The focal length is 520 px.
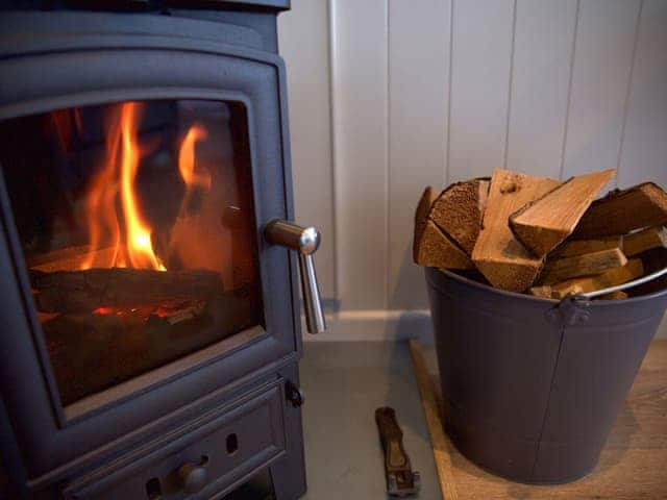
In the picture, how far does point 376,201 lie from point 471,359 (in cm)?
50

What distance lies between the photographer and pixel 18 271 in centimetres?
51

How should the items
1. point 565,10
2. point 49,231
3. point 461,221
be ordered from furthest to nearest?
point 565,10 > point 461,221 > point 49,231

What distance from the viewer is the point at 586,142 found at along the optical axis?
1.19m

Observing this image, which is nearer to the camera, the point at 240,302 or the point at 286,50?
the point at 240,302

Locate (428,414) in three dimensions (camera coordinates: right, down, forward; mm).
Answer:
(194, 335, 1062)

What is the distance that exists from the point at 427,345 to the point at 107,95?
1.03 metres

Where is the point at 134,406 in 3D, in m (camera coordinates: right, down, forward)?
(-0.24, 0.19, 0.63)

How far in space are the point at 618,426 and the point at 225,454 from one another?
77 cm

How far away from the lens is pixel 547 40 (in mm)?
1116

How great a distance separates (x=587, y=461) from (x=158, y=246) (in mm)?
800

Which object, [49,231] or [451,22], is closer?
[49,231]

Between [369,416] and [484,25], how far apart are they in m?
0.86

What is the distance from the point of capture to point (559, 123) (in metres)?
1.17

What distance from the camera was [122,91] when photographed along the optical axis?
0.54 meters

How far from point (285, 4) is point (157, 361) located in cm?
48

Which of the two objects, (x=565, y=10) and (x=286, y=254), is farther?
(x=565, y=10)

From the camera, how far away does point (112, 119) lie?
1.95 ft

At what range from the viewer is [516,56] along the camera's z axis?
1.13 metres

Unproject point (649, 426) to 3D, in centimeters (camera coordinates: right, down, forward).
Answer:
(62, 35, 102)

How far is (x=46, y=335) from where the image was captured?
0.58 metres

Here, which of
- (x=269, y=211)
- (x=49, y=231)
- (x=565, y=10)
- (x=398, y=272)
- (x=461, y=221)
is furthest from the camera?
(x=398, y=272)

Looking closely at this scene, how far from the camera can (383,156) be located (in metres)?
1.21
